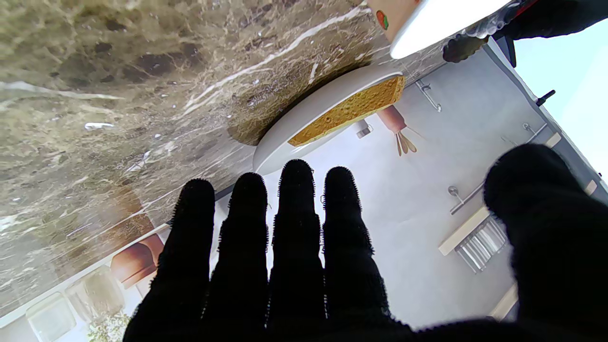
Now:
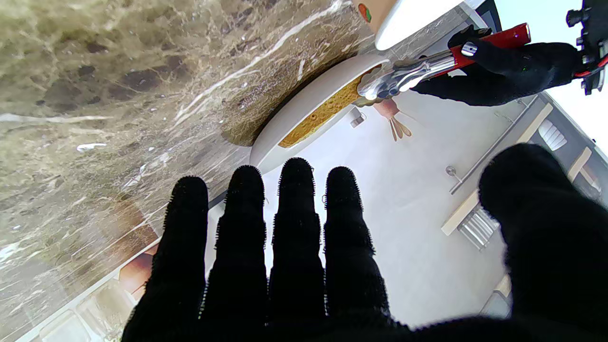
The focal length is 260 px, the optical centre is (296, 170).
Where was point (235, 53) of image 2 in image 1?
[250, 48]
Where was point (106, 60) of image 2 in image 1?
[123, 40]
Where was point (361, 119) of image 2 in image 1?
[367, 131]
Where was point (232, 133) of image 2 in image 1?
[238, 129]
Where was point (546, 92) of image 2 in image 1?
[555, 121]
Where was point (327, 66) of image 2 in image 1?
[338, 73]
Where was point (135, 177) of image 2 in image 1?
[138, 163]
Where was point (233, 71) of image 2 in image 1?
[246, 66]
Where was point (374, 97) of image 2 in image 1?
moved
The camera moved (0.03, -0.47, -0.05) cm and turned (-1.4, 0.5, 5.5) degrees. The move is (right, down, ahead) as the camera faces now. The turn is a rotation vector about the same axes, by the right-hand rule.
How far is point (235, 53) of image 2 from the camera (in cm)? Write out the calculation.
In image 1: (250, 48)
Lens distortion: small
Without the rotation = (250, 48) rotated by (1.4, -0.5, -5.5) degrees = (235, 45)
Disparity in y = 45 − 53 = -8 px, too small to triangulate
Estimated depth ≈ 16.3 cm
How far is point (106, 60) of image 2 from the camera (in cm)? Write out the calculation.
In image 1: (123, 40)
Lens distortion: small
Without the rotation = (123, 40) rotated by (1.4, -0.5, -5.5) degrees = (105, 49)
Disparity in y = 49 − 60 = -11 px
Pixels from centre = 49 − 170 = -121 px
Depth = (focal length × move down − pixels from centre × move ahead) ÷ disparity = (260 × (-0.47) − (-121) × (-0.05)) ÷ (-11) = (-122.2 − 6.05) ÷ (-11) = -128.25 ÷ (-11) = 11.7 cm
